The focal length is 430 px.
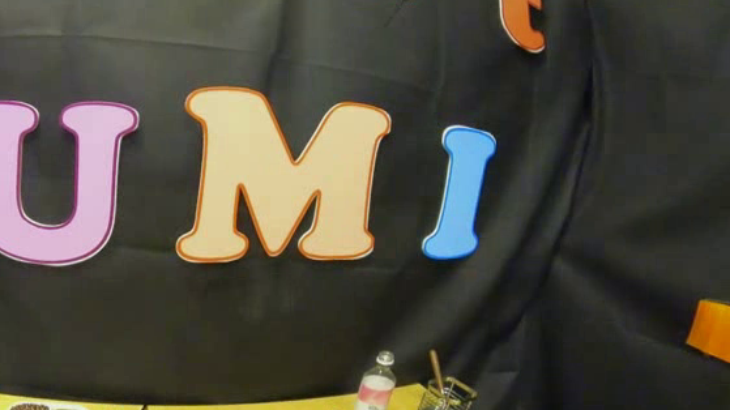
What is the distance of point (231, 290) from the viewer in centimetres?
62.4

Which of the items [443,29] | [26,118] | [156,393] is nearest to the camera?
[26,118]

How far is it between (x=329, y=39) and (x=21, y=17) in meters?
0.517

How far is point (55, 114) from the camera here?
0.473 metres

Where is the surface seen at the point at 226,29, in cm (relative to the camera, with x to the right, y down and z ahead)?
(-19.6, -32.1, 58.3)

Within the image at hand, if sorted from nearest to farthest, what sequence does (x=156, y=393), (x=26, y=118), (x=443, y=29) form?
(x=26, y=118) < (x=156, y=393) < (x=443, y=29)

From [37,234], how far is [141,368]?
1.007ft

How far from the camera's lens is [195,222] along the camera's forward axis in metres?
0.581

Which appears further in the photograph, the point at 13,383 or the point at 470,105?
the point at 470,105

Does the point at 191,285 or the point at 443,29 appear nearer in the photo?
the point at 191,285

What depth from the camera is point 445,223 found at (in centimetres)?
78.9

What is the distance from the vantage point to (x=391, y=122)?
2.353ft

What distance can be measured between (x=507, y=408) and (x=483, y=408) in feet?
0.243

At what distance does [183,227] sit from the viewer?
0.574 meters

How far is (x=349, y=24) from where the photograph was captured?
680 mm

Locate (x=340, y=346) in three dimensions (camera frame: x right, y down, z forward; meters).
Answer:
(-0.034, 0.292, 0.726)

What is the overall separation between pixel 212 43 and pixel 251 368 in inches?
24.37

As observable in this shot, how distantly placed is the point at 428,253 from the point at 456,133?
0.851ft

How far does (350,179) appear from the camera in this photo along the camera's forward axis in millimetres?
686

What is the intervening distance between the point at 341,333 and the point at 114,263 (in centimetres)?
42.0

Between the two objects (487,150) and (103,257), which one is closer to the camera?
(103,257)

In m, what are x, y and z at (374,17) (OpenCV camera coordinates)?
(0.042, -0.387, 0.703)

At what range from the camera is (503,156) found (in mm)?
847
